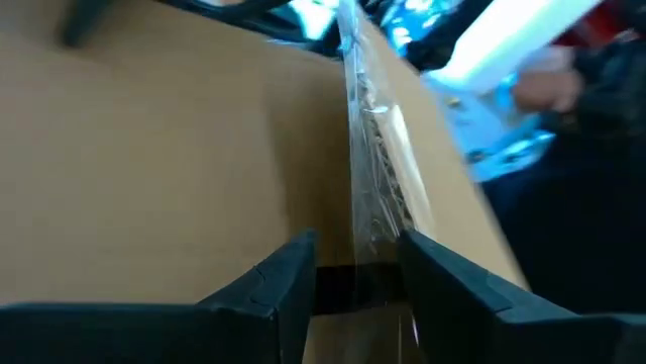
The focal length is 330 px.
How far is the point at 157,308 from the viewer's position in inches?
1.39

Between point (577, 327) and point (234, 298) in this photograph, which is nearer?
point (577, 327)

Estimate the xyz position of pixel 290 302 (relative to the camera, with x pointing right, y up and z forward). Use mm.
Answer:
(-7, -24, 68)

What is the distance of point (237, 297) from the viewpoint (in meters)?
0.06

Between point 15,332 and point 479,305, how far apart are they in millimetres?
66

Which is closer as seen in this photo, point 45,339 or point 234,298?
point 45,339

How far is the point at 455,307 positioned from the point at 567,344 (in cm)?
2.7

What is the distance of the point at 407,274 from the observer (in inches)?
3.63

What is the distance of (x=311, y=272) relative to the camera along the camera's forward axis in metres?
0.09

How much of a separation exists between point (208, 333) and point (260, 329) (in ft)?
0.05

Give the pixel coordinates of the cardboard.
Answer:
[182,152]

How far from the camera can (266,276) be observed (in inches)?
2.70

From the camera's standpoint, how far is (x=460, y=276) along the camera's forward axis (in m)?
0.07

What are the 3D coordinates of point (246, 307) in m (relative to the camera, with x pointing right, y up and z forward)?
(-0.014, -0.021, 0.056)

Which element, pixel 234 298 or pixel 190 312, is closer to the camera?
pixel 190 312

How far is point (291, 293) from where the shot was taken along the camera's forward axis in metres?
0.07

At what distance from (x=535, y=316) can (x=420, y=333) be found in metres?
0.04

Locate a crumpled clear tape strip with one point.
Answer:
[372,192]

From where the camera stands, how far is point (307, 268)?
86 mm
